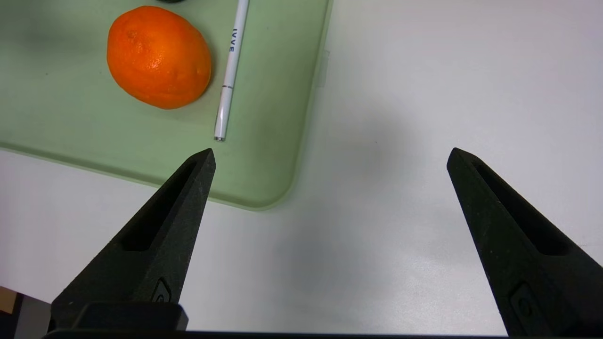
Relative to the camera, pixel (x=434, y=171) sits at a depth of 233 mm.
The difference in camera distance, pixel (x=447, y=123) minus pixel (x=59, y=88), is -81 mm.
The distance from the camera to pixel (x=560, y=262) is 66 mm.
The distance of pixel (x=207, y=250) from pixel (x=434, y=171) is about 201 mm.
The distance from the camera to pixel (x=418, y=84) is 239 mm.
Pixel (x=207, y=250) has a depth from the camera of 270 mm.
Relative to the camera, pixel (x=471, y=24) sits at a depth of 233 mm.
